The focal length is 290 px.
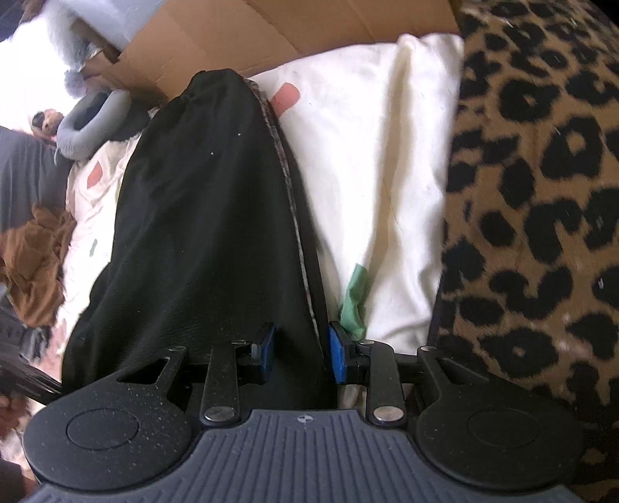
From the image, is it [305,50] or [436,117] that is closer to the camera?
[436,117]

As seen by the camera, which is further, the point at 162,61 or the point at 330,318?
the point at 162,61

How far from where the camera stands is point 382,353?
87mm

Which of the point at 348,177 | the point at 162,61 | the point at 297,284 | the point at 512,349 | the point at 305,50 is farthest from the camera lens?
the point at 162,61

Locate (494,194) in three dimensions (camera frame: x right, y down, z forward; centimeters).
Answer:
(5.2, -1.9, 6.7)

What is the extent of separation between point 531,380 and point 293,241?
126 millimetres

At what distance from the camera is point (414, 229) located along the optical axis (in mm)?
137

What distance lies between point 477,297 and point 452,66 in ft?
0.60

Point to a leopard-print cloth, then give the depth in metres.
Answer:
[542,193], 0.058 metres

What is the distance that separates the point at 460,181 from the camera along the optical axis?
7.8cm

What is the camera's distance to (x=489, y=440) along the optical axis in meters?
0.04

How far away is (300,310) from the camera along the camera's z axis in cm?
13.7

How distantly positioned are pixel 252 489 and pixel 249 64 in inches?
19.76

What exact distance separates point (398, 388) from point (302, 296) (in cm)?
8.0

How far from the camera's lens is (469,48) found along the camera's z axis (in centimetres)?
8.1

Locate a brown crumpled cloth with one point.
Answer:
[35,266]

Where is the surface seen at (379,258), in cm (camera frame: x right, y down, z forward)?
(3.4, -0.3, 14.1)

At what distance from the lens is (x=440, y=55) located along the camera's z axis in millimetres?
162

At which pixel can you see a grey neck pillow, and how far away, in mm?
(92,120), 536 mm

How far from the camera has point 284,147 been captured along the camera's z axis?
21.7cm
